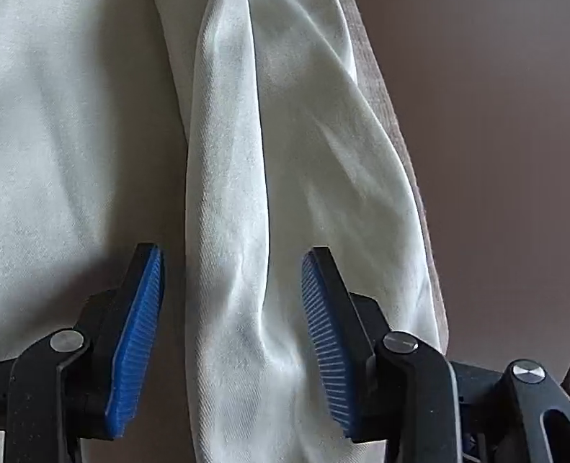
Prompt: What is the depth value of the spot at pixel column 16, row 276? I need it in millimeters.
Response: about 92 millimeters

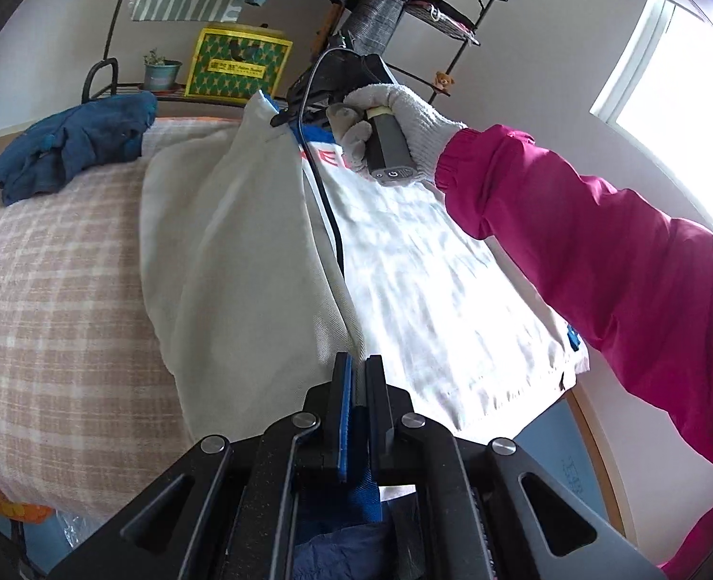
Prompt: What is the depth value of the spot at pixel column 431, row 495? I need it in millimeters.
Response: about 51 millimeters

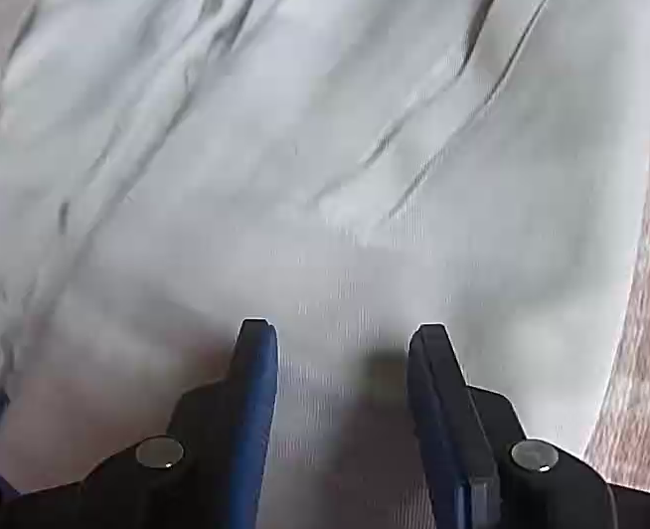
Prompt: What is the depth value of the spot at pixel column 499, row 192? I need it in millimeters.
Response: about 156 millimeters

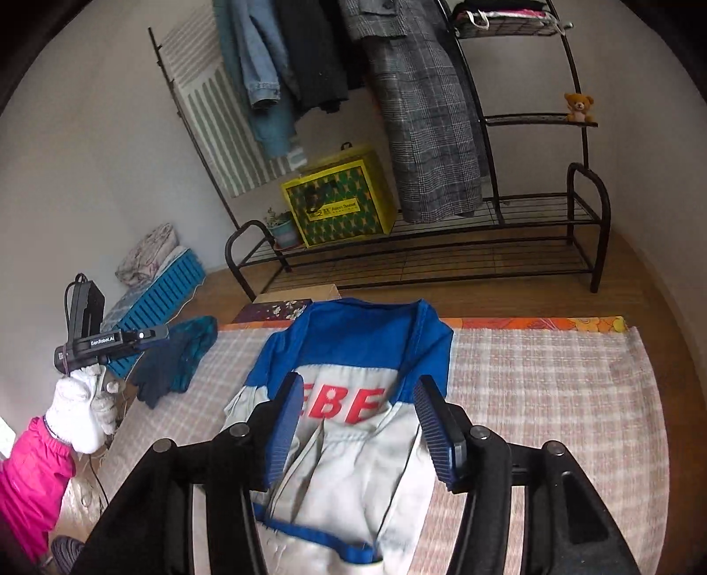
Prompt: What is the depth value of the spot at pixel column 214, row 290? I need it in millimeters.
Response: about 1742 millimeters

